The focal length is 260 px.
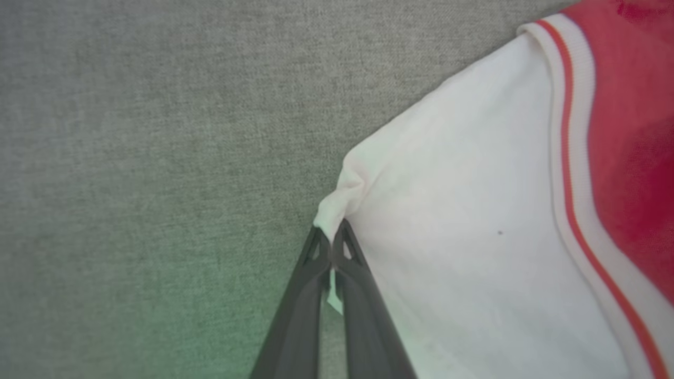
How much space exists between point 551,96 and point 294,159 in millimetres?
98

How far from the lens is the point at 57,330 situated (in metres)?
0.091

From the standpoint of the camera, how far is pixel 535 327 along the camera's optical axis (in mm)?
101

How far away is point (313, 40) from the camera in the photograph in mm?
91

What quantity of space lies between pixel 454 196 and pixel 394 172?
0.025 meters

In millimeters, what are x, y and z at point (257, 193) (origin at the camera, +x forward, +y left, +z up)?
(92, 28, -5)

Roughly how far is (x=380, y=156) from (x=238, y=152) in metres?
0.049

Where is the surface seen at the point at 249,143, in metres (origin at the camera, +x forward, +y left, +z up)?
(0.091, 0.030, 0.013)

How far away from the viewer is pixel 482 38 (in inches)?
3.74

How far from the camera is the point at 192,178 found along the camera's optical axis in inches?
3.55

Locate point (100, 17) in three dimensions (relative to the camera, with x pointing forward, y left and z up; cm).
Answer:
(8.7, 8.5, 5.9)

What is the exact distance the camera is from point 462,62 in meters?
0.095

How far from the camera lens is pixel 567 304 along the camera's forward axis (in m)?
0.102

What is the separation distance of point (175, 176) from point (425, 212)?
0.295 ft

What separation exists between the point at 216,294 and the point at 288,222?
0.123ft

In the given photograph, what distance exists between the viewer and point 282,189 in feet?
0.302

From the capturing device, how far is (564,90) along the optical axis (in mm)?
92

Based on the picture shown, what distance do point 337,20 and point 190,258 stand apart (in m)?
0.100
